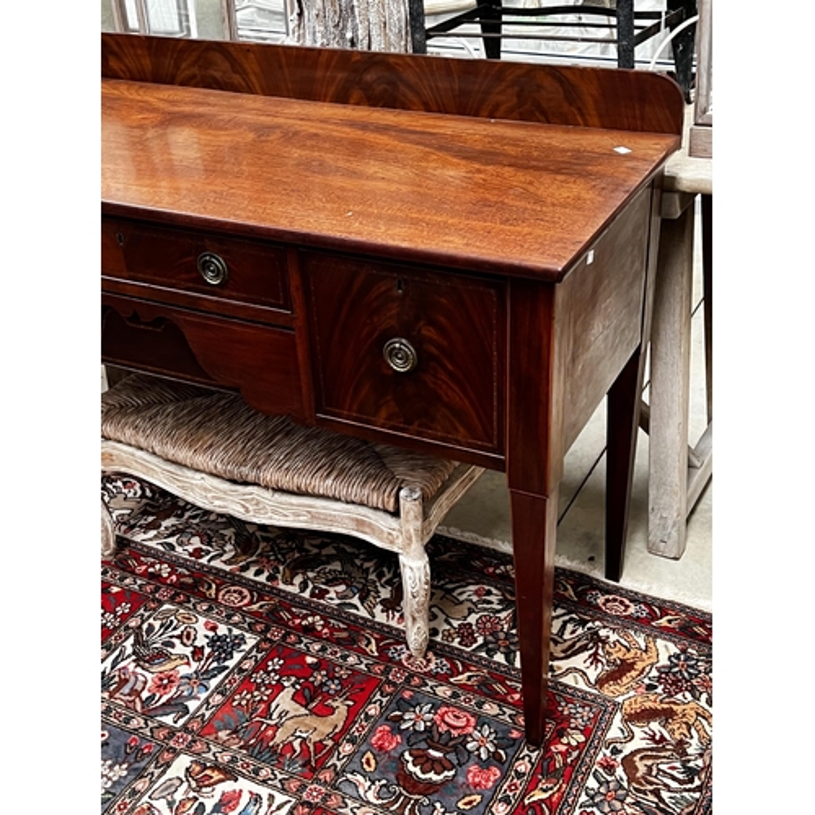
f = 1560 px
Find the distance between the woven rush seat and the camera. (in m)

2.79 m.

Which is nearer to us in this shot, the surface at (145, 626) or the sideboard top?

The sideboard top.

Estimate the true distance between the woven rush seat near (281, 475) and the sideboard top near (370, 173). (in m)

0.58 m.

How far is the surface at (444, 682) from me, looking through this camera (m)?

2.80 m.

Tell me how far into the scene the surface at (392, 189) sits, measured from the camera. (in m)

2.49 m.

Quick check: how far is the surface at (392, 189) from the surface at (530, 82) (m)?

0.39 m.

